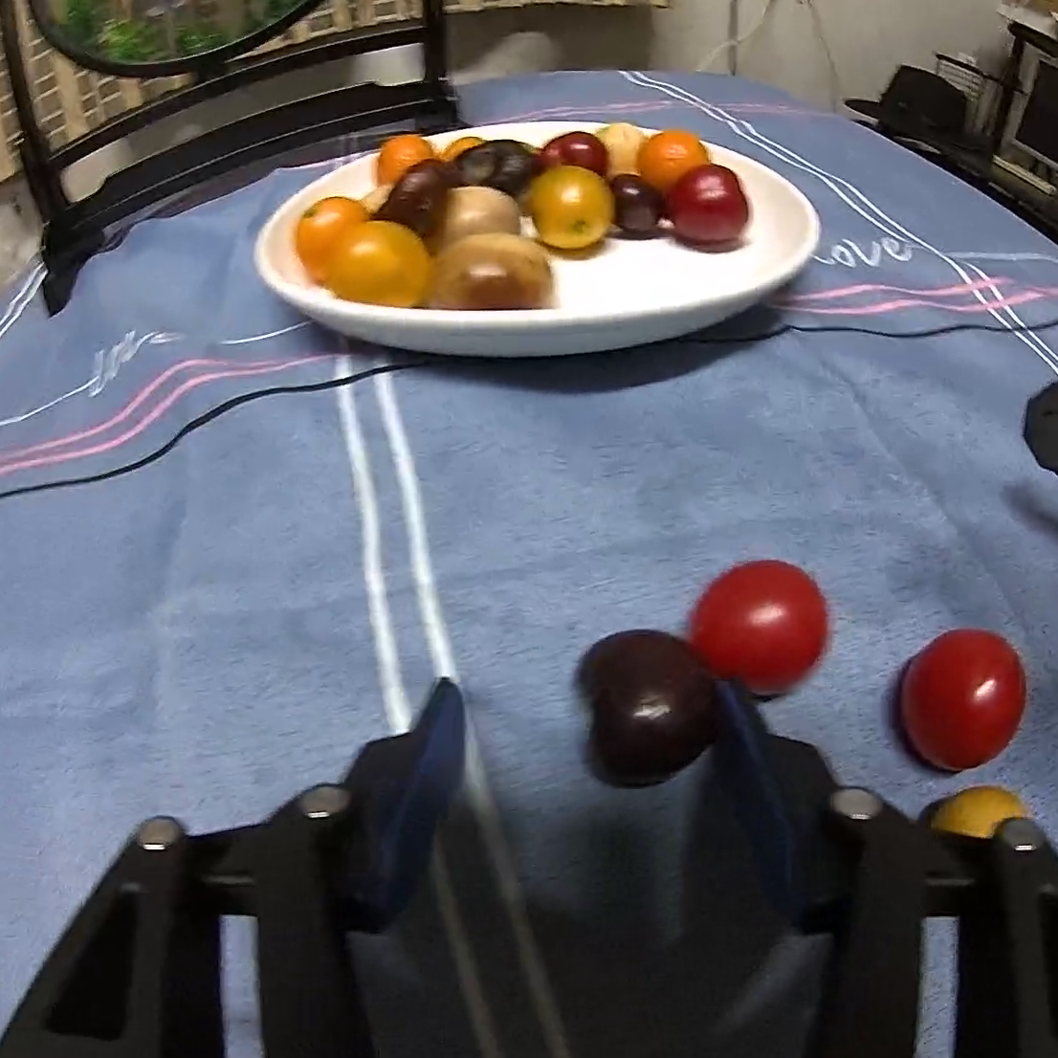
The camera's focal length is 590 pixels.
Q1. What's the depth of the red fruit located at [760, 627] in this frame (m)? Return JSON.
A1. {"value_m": 0.115}

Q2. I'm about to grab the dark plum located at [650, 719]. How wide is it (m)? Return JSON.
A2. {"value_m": 0.026}

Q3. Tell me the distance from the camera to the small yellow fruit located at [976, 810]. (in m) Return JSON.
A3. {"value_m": 0.091}

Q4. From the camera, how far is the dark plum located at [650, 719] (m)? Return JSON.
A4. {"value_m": 0.106}

